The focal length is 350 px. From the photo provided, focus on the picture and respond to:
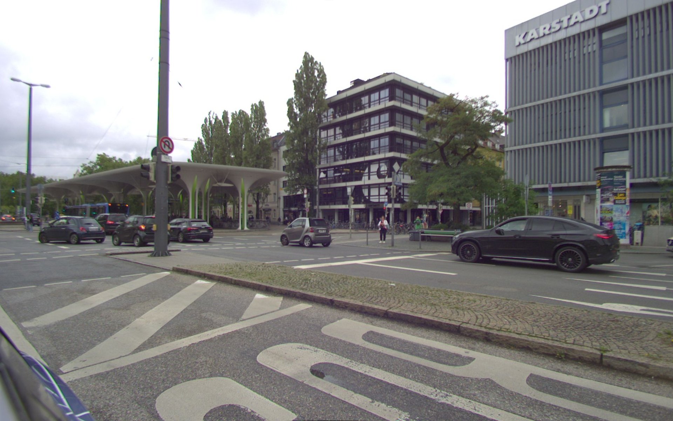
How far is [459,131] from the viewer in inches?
782

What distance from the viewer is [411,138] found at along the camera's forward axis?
53.7 metres

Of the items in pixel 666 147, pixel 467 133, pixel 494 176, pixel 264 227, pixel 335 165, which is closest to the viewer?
pixel 467 133

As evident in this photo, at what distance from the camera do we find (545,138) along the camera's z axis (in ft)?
109

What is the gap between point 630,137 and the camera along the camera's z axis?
92.5 feet

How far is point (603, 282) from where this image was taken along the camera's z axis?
7.95 metres

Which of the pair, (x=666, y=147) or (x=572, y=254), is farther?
(x=666, y=147)

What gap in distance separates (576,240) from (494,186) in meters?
12.7

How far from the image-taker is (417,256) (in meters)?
13.9

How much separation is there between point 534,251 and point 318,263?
6.55 metres

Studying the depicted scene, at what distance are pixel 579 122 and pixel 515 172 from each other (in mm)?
6713

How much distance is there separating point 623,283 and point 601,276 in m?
0.99

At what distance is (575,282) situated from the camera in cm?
800

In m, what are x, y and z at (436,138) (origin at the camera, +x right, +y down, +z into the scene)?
(7.53, -4.91, 24.98)

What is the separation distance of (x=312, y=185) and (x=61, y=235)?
127 feet

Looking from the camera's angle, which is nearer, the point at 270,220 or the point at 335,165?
the point at 335,165

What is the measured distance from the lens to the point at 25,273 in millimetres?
8789

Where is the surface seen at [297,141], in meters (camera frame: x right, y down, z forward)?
(-5.45, -10.47, 55.68)

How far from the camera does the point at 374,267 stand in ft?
33.9

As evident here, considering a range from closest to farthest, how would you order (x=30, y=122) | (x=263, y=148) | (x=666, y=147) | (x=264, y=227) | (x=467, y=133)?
1. (x=467, y=133)
2. (x=666, y=147)
3. (x=30, y=122)
4. (x=264, y=227)
5. (x=263, y=148)

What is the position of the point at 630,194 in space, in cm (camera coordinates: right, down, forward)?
(1492, -71, 1744)

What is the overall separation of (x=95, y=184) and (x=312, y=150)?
108ft

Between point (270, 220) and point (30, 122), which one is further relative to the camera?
point (270, 220)
